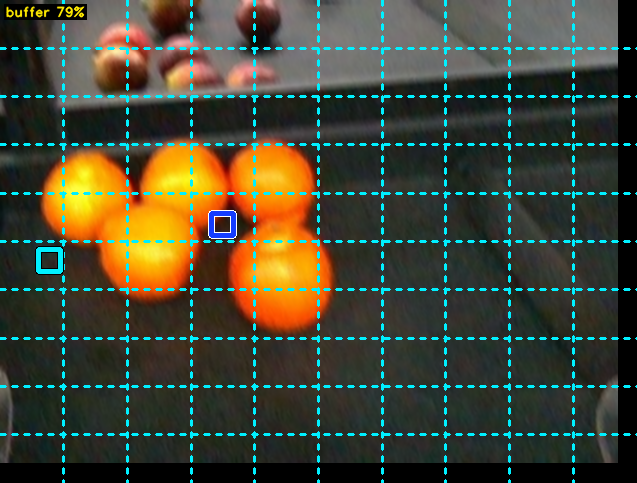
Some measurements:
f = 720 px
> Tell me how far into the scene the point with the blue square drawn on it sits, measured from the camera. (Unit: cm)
80.3 centimeters
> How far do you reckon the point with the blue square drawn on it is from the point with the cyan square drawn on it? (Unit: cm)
19.2 centimeters
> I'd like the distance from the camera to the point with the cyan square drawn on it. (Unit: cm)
73.7 centimeters
